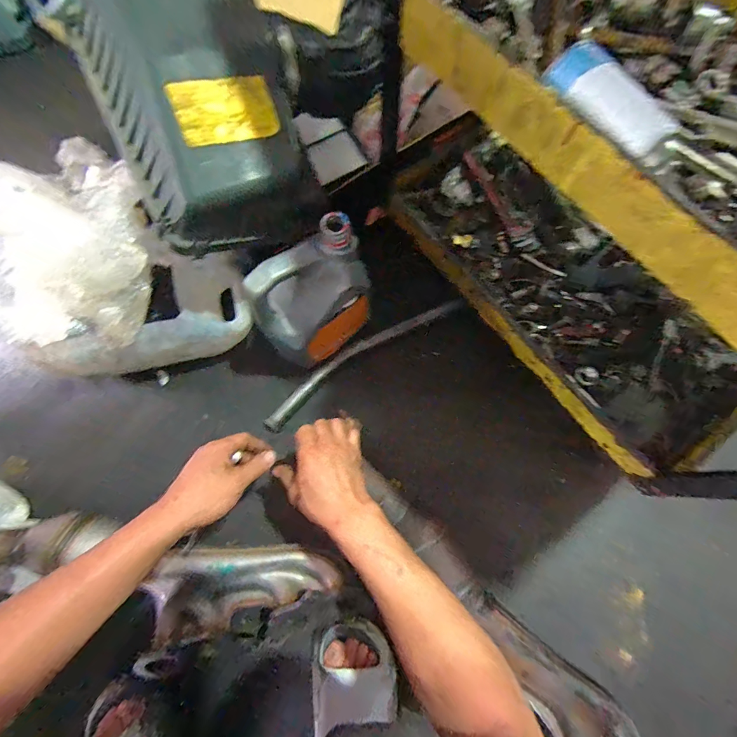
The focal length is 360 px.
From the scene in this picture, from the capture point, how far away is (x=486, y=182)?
734 millimetres

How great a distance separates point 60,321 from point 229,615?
0.586 metres

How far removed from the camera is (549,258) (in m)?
0.676

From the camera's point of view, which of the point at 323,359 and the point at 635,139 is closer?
the point at 635,139

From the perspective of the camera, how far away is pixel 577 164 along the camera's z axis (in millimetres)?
352

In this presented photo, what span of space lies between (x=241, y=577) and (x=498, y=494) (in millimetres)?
488

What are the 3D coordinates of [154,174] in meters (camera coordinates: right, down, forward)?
(-0.254, -0.230, 0.426)

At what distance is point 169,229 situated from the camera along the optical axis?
0.437m

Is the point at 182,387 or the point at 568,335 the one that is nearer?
the point at 568,335

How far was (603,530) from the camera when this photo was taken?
24.88 inches

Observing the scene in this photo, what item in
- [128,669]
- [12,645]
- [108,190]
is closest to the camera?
[12,645]

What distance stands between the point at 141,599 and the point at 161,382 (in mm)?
372

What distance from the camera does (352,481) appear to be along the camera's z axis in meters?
0.436

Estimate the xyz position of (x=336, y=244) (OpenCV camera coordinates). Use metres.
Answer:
(-0.046, -0.176, 0.512)

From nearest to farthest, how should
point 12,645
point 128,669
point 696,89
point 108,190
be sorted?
1. point 12,645
2. point 696,89
3. point 128,669
4. point 108,190

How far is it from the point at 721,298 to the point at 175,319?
2.236 ft

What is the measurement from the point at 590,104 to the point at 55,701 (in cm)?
92.3

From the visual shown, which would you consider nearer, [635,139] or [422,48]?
[635,139]

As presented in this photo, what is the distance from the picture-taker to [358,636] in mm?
569

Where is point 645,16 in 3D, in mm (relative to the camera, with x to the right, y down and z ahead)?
(334, -423, 432)

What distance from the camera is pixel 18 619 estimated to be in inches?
11.58

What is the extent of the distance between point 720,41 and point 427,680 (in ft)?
2.449

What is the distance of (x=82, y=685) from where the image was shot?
0.489 metres
